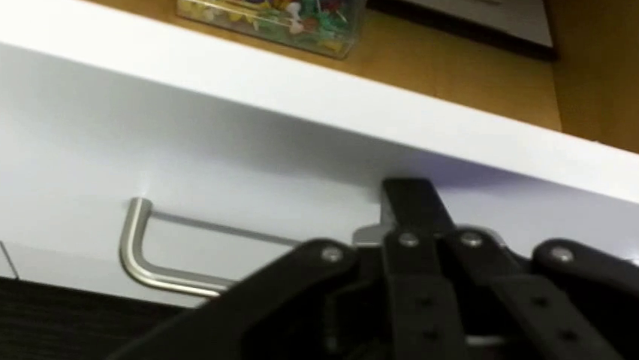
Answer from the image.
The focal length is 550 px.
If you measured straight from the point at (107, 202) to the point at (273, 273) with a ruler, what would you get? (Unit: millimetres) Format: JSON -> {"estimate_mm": 103}
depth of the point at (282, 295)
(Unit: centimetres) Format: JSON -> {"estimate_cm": 10.6}
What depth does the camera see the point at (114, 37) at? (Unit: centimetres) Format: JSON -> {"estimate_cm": 13.8}
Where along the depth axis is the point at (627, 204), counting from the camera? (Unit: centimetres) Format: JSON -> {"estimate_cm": 16.7}
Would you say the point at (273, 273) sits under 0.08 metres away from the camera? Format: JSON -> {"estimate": false}
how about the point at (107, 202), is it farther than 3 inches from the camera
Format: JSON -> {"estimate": true}
